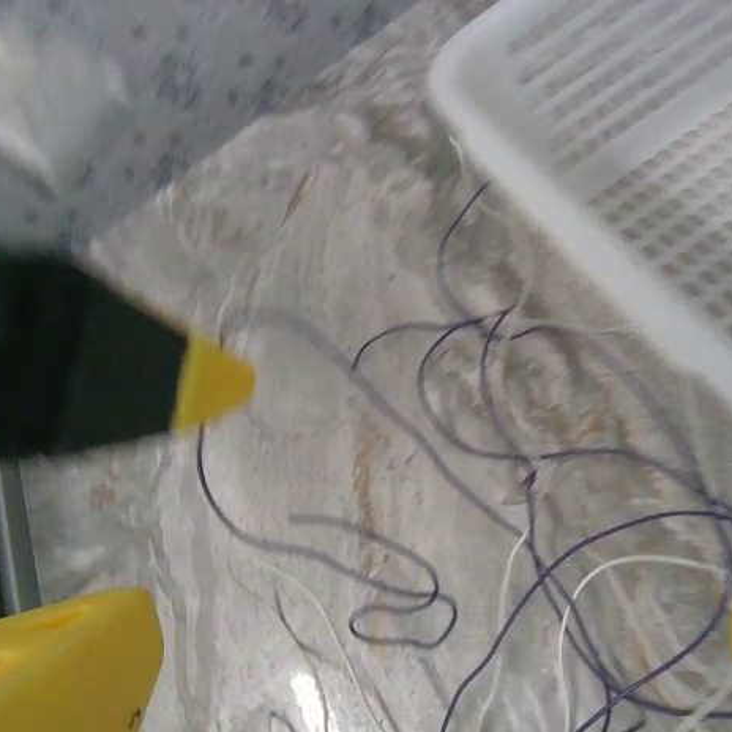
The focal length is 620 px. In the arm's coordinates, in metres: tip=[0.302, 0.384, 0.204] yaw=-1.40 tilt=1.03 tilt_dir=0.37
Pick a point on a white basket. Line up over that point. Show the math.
White basket: at (729, 158)
Going straight down, the gripper lands at: (587, 701)
Error right in the picture ≈ 0.111 m
Error up in the picture ≈ 0.252 m
Picture right, in the arm's axes = (cos(yaw), sin(yaw)) = (cos(-1.40), sin(-1.40)) = (0.170, -0.985)
Picture up, in the arm's axes = (-sin(yaw), cos(yaw)) = (0.985, 0.170)
Move = error right * picture right + error up * picture up = 0.111 * (0.170, -0.985) + 0.252 * (0.985, 0.170) = (0.267, -0.066) m
New position = tip + move = (0.302, 0.384) + (0.267, -0.066) = (0.569, 0.318) m
Distance to move = sqrt(0.267^2 + (-0.066)^2) = 0.275 m
Lined up before the move (within 0.02 m)? 0.275 >= 0.02, so no
